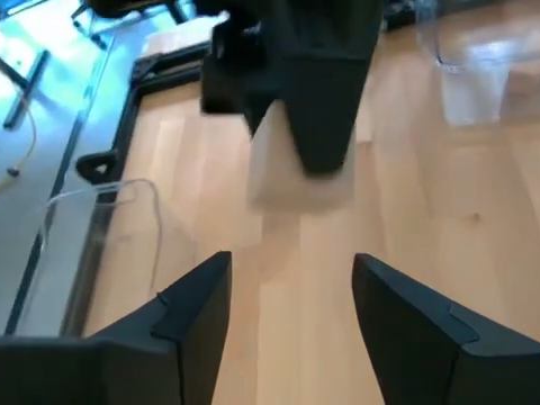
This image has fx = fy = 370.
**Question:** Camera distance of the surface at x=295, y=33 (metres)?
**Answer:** 0.125 metres

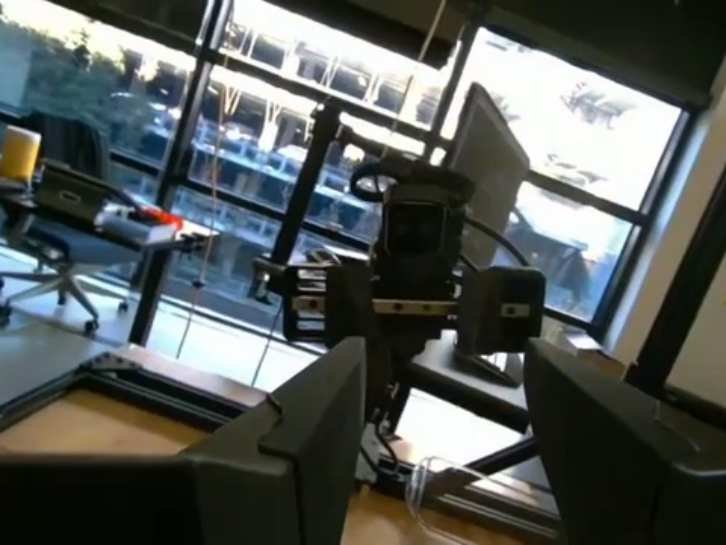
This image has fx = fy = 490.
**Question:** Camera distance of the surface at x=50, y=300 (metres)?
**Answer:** 3.185 metres

